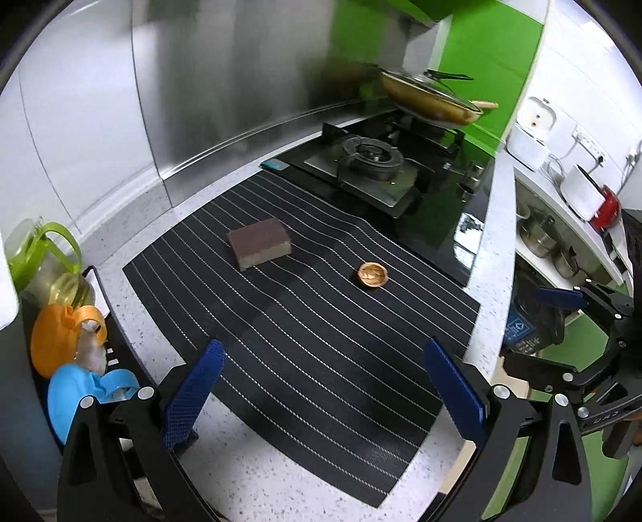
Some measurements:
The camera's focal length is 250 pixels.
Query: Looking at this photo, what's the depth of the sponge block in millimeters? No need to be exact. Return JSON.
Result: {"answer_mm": 292}
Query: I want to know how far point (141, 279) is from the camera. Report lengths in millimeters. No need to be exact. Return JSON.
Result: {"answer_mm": 269}
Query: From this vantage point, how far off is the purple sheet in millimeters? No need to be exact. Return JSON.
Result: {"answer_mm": null}
